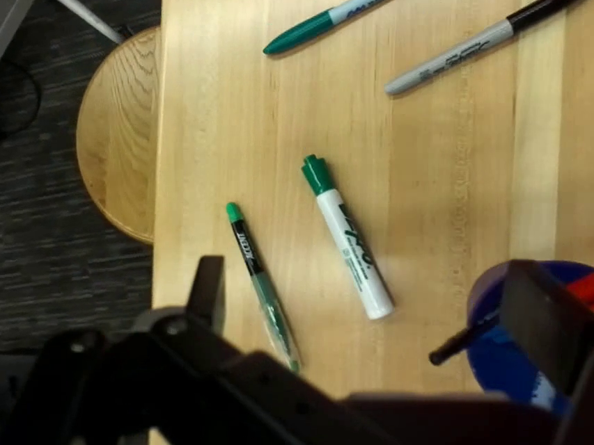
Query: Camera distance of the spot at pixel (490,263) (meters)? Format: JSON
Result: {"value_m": 0.35}
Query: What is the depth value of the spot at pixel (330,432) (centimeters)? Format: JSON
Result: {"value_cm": 8}
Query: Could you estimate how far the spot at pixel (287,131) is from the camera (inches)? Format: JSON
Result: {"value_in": 15}
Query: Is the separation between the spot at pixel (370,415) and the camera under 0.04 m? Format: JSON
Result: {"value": false}
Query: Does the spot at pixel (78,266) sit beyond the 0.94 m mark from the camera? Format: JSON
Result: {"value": true}
